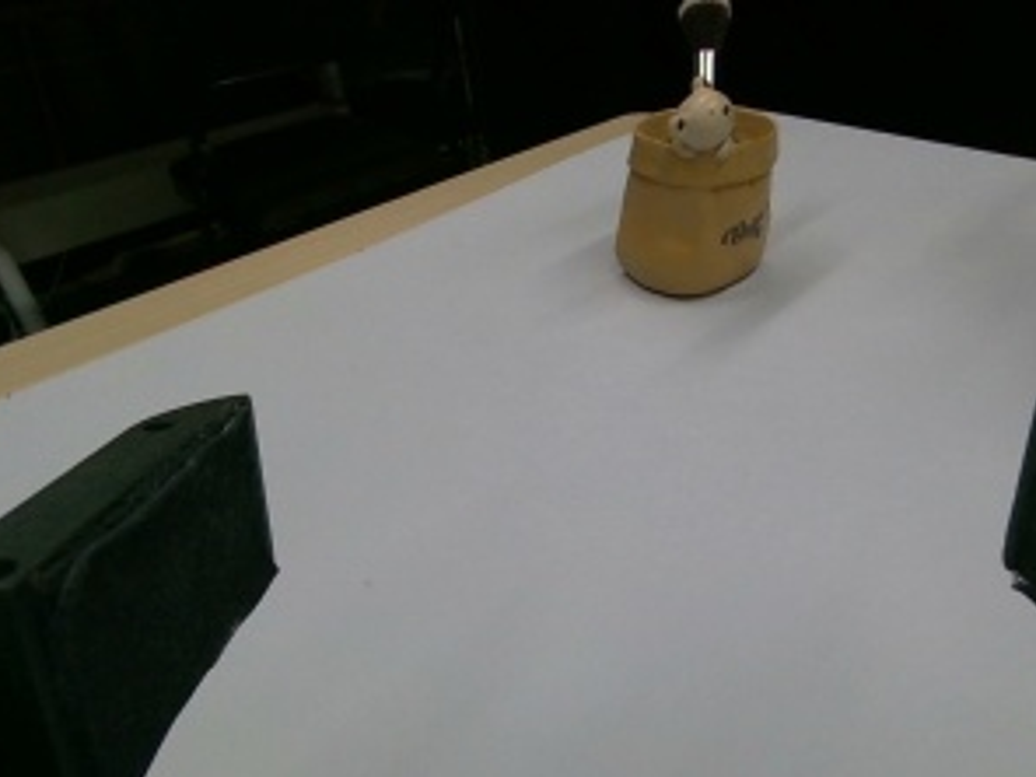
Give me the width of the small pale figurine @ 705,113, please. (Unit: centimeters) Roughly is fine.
3
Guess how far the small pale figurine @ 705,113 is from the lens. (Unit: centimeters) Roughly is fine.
34
